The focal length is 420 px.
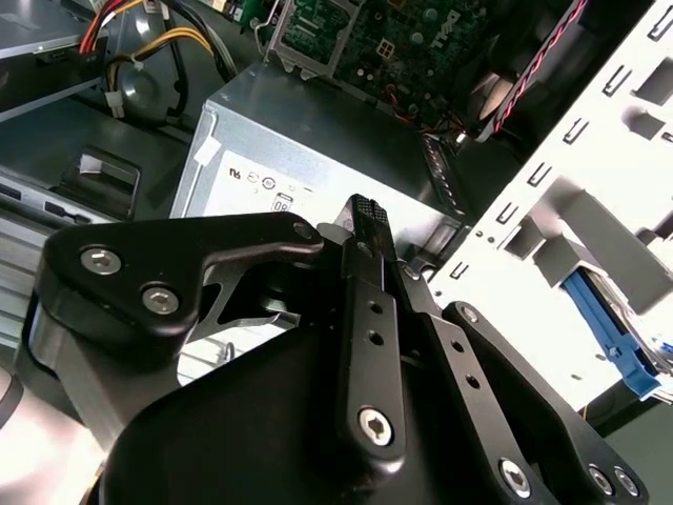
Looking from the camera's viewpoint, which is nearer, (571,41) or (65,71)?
(571,41)

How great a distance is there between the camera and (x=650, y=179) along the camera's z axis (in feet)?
1.17

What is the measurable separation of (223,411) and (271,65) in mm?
267

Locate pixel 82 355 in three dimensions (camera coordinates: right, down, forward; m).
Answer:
(-0.042, 0.017, 0.068)

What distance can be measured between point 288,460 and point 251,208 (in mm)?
168

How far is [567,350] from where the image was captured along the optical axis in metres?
0.48

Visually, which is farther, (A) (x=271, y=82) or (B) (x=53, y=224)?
(A) (x=271, y=82)

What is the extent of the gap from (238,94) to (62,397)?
170 mm

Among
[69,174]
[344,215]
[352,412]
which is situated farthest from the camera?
[69,174]

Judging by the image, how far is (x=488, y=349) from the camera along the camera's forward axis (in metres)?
0.11

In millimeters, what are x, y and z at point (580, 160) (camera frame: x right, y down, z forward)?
(210, -77, 352)

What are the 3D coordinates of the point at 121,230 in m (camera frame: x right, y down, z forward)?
(-0.043, -0.004, 0.083)

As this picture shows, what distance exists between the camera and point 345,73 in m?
0.30

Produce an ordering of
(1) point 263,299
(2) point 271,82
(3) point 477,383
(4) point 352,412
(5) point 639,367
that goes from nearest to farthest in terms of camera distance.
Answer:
(4) point 352,412, (3) point 477,383, (1) point 263,299, (2) point 271,82, (5) point 639,367

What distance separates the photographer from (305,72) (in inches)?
11.17

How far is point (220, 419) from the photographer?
0.06 m

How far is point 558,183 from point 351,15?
22.7cm

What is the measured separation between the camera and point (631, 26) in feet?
0.51

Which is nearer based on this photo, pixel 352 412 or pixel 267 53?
pixel 352 412

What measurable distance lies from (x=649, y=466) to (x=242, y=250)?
2.21 meters

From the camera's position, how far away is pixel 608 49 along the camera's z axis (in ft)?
0.52

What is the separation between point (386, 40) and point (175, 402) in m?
0.29

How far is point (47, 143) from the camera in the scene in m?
0.27
